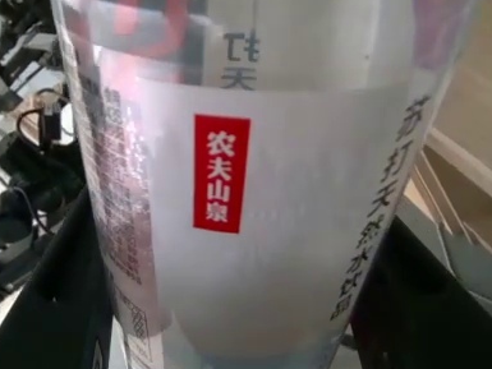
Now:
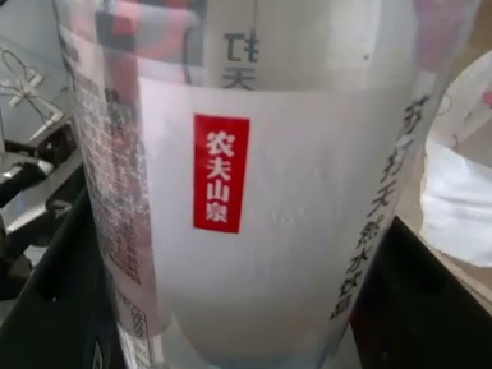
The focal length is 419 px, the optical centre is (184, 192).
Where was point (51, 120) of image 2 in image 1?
hidden
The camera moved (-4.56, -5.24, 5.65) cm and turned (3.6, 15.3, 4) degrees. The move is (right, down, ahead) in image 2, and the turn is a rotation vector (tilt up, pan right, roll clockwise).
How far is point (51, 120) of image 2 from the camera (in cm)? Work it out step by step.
In image 1: hidden, so can't triangulate
Depth by eye ≈ 272.0 cm
